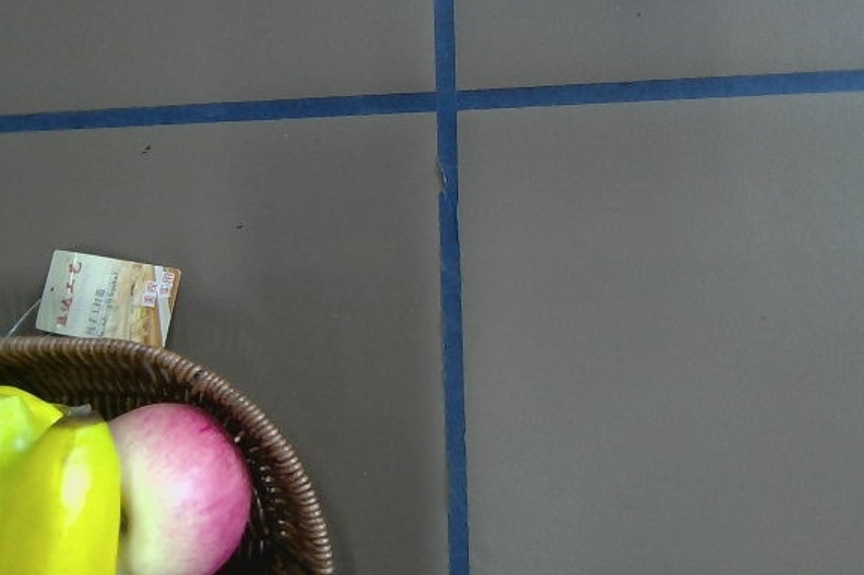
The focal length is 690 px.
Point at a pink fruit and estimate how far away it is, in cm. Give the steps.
Location: (178, 493)
Opposite edges: (124, 496), (251, 487)
Span in the image = √((251 − 124)² + (496 − 487)²) = 127 px
Real span ≈ 5.5 cm
Distance = focal length × real span / span in the image = 690 × 5.5 / 127 = 29.9 cm
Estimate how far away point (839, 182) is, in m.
0.33
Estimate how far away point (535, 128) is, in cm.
34.6
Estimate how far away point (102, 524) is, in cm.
26.0
